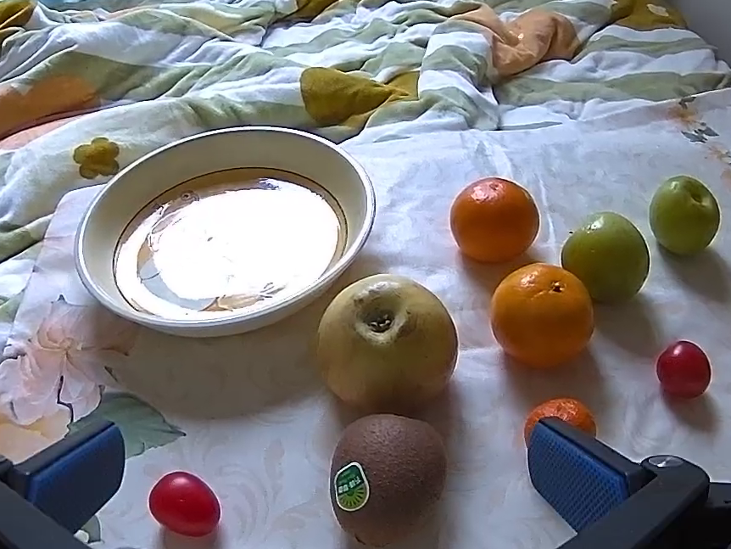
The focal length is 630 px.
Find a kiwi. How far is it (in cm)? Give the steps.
Location: (389, 479)
Edges: (330, 470), (441, 491)
Apparent span = √((441 − 330)² + (491 − 470)²) = 113 px
Actual span ≈ 4.9 cm
Distance = focal length × actual span ÷ apparent span = 630 × 4.9 ÷ 113 = 27.3 cm
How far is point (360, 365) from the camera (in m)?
0.29
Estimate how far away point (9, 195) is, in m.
0.75
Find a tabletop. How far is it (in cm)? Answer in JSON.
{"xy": [495, 546], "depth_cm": 26.1}
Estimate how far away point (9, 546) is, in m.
0.07
